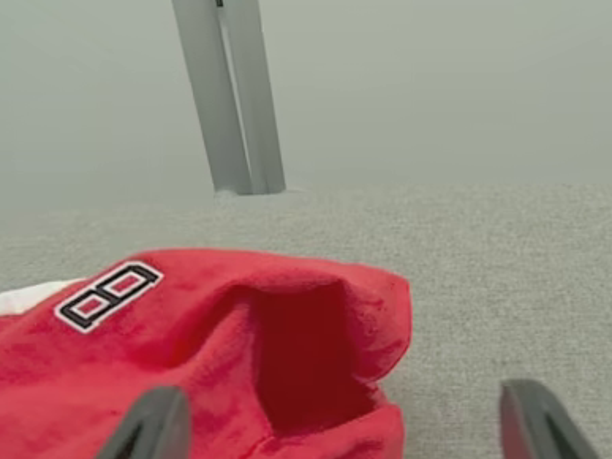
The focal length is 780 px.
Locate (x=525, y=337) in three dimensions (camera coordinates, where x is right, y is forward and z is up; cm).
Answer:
(8.3, 29.1, -4.1)

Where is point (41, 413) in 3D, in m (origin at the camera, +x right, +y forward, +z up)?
(-0.061, 0.177, -0.043)

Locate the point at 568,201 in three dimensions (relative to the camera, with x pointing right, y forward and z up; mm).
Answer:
(134, 404, 13)

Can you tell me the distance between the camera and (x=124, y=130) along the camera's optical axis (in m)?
0.804

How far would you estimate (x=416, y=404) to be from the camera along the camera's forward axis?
0.263 m

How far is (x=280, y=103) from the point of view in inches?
29.84

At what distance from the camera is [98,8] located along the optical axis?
0.753 m

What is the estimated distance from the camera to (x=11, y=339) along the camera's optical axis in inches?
7.62

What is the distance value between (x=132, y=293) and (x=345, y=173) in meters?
0.587

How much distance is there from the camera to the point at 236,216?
426mm

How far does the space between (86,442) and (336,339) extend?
2.66 inches

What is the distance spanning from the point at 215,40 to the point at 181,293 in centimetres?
58.8

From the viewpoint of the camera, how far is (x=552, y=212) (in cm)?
38.9

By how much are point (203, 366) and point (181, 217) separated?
10.17 inches

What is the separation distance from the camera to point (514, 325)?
0.297 m

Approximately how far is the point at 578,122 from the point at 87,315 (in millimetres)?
623

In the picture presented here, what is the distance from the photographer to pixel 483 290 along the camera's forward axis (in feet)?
1.063

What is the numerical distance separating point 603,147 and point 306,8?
0.299m
